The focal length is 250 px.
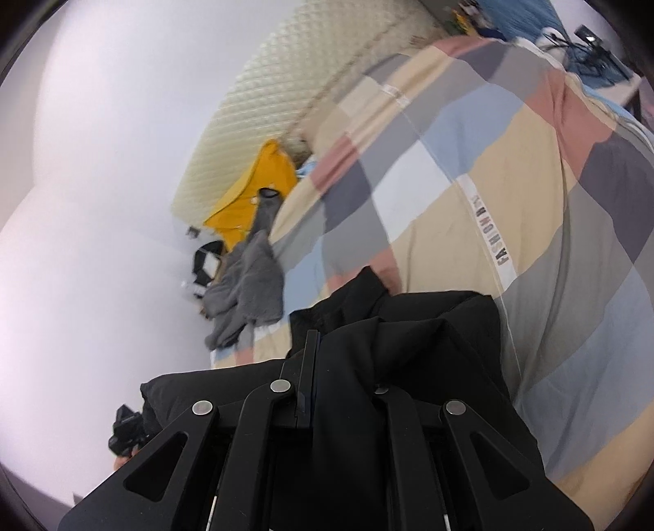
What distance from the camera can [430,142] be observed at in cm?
45.6

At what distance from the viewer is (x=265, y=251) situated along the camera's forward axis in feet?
2.808

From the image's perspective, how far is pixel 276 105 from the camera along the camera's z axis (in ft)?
2.995

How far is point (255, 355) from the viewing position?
2.532 feet

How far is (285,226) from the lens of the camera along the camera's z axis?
2.806 feet

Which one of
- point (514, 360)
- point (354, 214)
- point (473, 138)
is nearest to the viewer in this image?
point (514, 360)

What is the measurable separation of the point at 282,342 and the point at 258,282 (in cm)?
21.1

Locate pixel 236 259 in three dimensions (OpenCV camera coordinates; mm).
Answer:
(-390, -56, 1066)

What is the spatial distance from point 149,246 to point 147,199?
43.5 centimetres

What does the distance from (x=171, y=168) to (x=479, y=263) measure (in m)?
1.507

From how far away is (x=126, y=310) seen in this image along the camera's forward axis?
4.085ft

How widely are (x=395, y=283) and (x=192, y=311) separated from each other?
159.7cm

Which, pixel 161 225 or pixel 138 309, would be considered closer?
pixel 138 309

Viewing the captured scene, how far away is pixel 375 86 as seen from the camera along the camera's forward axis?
65.8 centimetres

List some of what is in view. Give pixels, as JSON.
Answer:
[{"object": "black jacket", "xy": [413, 339]}]

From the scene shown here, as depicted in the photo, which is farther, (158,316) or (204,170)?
(158,316)

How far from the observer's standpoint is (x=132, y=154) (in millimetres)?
1026

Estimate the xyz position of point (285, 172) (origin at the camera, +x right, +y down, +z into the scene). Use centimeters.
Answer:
(-16.6, -42.4, 100.2)
